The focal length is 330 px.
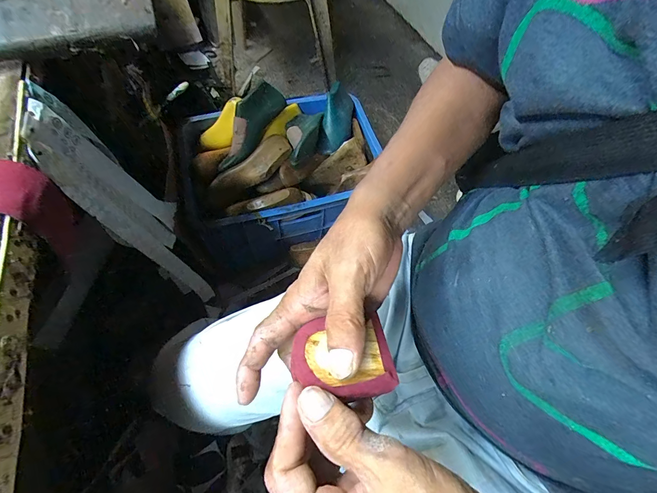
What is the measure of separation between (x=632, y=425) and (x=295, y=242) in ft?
2.64

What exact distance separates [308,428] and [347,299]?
0.254ft

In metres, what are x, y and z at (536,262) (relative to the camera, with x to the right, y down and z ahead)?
(0.149, 0.011, 0.235)

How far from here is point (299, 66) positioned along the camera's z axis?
1399 millimetres

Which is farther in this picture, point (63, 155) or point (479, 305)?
point (63, 155)

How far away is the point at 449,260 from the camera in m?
0.29

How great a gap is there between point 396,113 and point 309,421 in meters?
1.39

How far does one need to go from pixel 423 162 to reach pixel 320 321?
0.16m

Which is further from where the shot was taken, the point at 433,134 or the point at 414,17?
the point at 414,17

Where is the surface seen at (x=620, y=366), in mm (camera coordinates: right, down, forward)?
(169, 69, 190)

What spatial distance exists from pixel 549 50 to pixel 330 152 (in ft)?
2.26

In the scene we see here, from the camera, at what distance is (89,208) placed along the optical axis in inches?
13.17

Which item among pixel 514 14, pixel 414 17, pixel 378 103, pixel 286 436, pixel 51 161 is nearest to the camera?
pixel 286 436

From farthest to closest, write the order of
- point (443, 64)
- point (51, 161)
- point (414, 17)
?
point (414, 17), point (443, 64), point (51, 161)

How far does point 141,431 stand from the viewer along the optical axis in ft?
2.49

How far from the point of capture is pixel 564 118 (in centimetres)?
20.9

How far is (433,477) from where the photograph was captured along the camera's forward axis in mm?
168

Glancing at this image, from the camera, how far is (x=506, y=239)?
254 mm

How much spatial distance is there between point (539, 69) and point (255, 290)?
0.84m

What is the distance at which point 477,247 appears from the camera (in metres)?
0.27

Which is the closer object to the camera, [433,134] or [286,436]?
[286,436]

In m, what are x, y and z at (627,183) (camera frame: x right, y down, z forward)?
(0.170, -0.036, 0.186)

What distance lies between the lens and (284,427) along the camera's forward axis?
0.631 feet
